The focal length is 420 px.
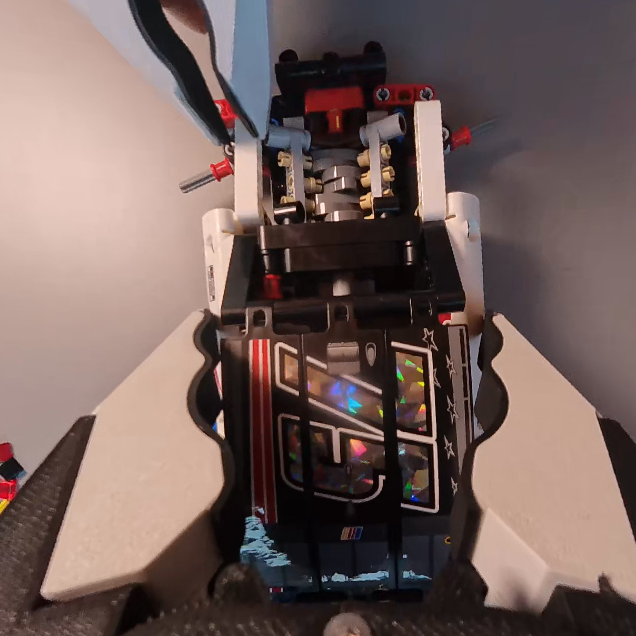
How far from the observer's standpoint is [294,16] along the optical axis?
199 millimetres

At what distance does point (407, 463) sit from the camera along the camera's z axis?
11.7 cm

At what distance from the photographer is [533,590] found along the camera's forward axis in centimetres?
5.8

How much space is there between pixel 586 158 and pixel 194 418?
19.3 centimetres

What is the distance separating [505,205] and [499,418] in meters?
0.129

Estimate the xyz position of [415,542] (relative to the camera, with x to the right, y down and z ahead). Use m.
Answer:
(0.030, 0.067, 0.120)

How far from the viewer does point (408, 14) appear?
193 mm

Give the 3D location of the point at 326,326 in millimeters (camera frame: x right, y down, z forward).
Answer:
(3, 3, 128)

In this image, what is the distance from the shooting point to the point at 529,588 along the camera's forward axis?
58 millimetres

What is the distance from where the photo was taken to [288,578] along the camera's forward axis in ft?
0.415

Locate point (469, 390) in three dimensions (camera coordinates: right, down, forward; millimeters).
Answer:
(44, 21, 116)

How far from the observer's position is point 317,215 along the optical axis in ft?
0.533

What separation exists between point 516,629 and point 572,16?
0.767 feet

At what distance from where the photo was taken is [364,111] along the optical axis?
16.1cm

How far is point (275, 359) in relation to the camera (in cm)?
12.3

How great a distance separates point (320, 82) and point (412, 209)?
5.8 cm
